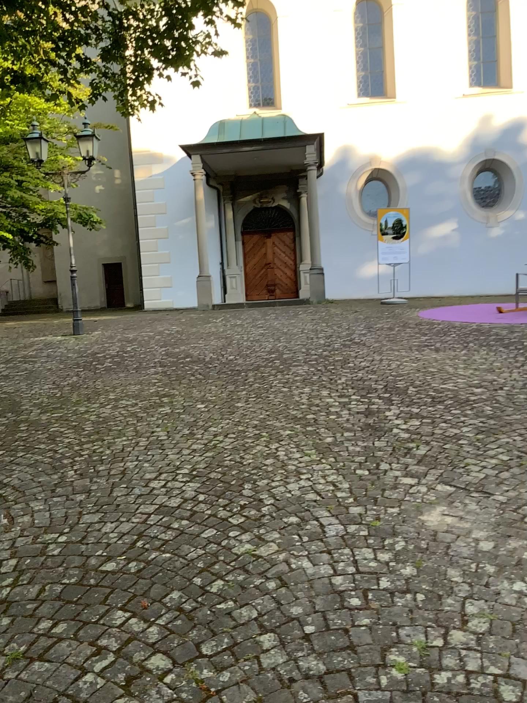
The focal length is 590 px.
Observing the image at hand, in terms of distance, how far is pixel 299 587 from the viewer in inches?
86.3

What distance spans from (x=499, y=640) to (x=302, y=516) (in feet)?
3.59

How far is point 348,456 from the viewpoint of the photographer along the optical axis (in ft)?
11.8

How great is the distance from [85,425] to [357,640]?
3.18 m

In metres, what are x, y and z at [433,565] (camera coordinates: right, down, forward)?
(0.67, 0.87, 2.30)

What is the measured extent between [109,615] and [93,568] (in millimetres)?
354

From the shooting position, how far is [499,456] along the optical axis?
11.2 feet

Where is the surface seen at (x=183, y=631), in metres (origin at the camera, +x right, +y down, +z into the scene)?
(-0.26, 0.97, 1.98)

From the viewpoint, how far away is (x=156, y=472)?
3.47 meters

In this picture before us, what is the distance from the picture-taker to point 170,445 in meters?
3.98

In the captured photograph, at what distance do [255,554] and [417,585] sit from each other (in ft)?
2.17

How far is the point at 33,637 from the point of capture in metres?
2.02

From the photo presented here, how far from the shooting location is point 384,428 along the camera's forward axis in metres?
4.06

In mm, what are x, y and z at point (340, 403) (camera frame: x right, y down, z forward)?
(627, 481, 4727)

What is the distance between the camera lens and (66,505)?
3.06 m

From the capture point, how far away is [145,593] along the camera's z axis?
2.23m

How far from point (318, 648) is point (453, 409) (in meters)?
2.82
